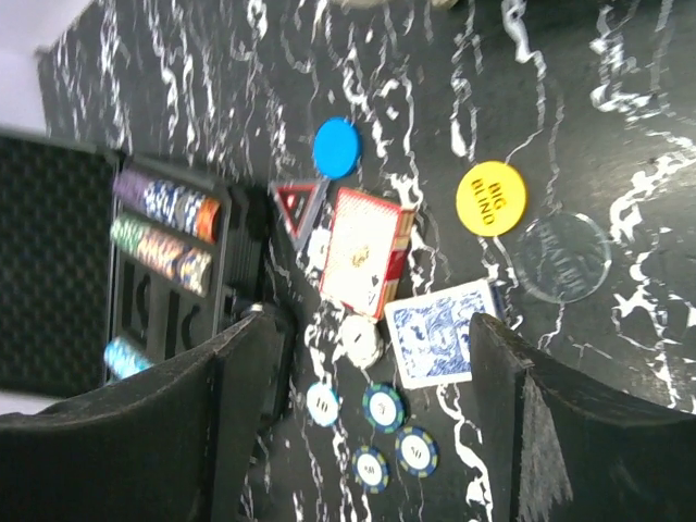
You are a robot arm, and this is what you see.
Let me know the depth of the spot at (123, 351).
58.0cm
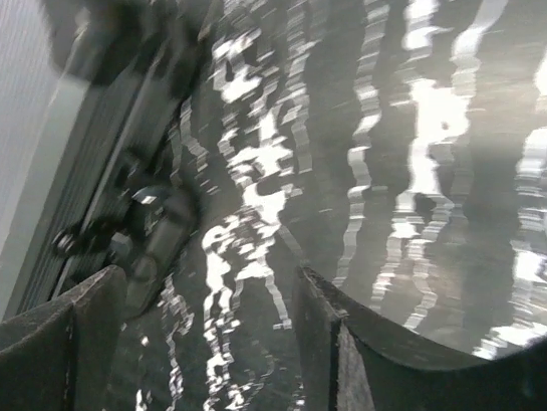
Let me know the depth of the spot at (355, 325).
9.1cm
